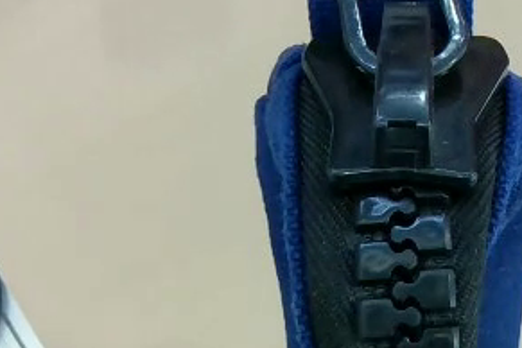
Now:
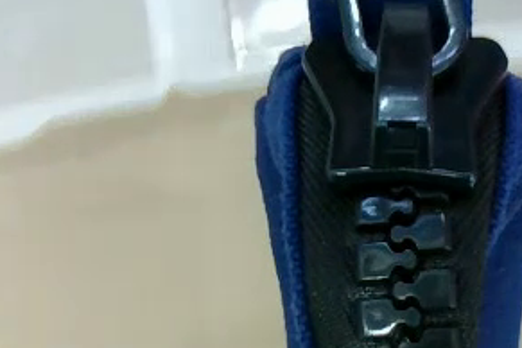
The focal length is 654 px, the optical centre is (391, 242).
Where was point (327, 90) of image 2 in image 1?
on the gripper
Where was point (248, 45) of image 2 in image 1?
out of view
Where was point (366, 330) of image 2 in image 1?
moved
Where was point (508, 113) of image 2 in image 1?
on the gripper
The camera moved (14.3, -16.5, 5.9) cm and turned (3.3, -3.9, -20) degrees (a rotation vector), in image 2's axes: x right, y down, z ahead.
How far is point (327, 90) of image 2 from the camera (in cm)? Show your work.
Match in image 1: it moves with the camera, so can't triangulate
Depth ≈ 10.3 cm
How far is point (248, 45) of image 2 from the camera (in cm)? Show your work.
Match in image 1: out of view, so can't triangulate
Depth ≈ 31.2 cm
